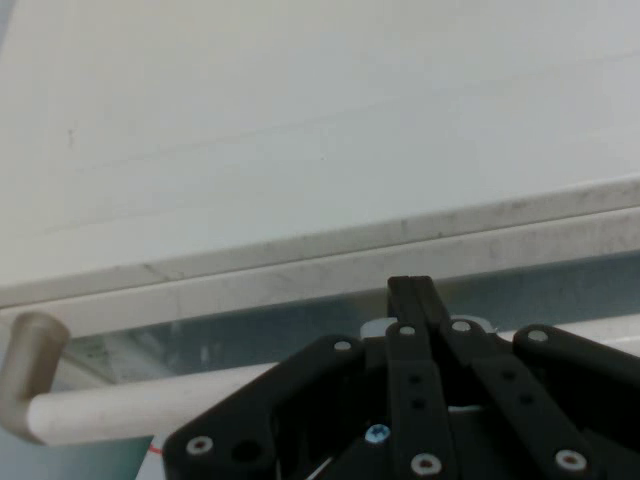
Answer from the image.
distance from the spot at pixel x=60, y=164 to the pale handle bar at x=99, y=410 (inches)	4.5
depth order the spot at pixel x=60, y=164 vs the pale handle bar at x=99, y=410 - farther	spot at pixel x=60, y=164
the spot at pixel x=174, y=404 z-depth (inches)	8.6
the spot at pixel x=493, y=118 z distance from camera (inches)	9.2
